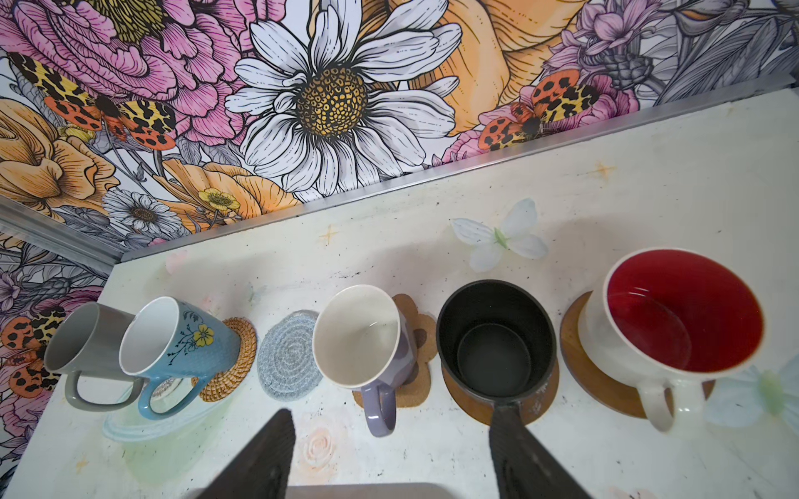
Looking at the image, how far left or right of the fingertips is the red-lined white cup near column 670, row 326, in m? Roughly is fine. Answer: 0.24 m to the right
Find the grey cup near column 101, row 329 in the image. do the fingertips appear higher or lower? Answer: lower
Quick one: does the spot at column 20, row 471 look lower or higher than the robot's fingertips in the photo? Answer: lower
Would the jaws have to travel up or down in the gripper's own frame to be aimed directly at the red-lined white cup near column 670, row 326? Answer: down
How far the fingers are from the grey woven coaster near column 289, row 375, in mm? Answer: ~299 mm
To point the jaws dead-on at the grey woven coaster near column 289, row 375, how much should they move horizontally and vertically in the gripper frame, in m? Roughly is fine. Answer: 0.12 m to the left, 0.19 m down
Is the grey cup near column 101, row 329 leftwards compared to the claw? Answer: yes
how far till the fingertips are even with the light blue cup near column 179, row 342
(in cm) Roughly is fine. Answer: ~18 cm
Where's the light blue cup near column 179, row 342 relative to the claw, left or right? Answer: left
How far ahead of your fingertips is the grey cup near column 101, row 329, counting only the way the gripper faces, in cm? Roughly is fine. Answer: ~21 cm
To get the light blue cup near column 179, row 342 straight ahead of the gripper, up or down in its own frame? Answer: down
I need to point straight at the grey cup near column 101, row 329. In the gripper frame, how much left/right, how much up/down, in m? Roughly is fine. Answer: 0.35 m to the left, 0.13 m down
